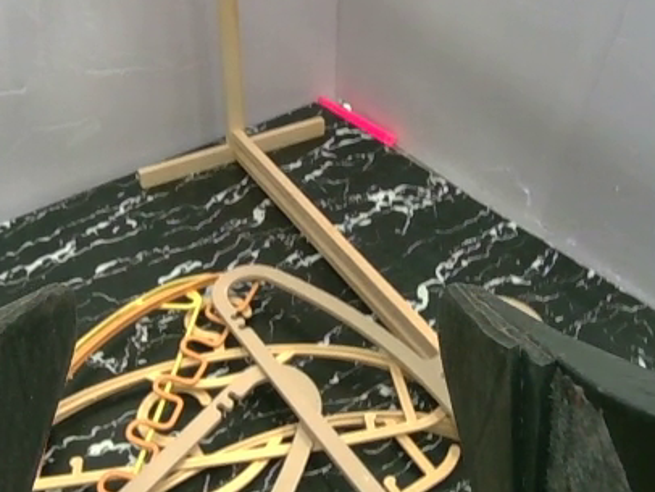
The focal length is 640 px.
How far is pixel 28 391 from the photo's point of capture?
118 mm

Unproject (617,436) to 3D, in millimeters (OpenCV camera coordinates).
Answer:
(34, 22, 77)

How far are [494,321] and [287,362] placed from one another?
49.2 cm

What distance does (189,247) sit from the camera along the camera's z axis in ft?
2.345

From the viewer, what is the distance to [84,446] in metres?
0.522

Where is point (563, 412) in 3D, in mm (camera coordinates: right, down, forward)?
(33, 23, 90)

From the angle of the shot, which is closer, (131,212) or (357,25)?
(131,212)

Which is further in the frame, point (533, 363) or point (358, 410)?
point (358, 410)

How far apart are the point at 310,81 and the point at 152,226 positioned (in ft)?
1.191

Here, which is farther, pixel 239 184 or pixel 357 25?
pixel 357 25

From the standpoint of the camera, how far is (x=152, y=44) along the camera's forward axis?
766 mm

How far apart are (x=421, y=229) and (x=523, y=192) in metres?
0.132

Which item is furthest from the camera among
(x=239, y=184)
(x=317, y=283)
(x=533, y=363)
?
(x=239, y=184)

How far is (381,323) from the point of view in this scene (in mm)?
636

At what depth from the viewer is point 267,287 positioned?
2.195ft

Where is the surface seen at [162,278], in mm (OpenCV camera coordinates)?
(-178, 34, 675)

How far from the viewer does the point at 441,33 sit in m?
0.777

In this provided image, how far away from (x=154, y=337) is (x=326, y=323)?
0.169 metres

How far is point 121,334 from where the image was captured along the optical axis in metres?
0.614

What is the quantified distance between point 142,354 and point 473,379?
20.40 inches

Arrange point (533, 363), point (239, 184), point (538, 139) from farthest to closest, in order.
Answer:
point (239, 184) → point (538, 139) → point (533, 363)

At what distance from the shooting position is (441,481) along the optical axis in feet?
1.679

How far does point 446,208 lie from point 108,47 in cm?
45.0
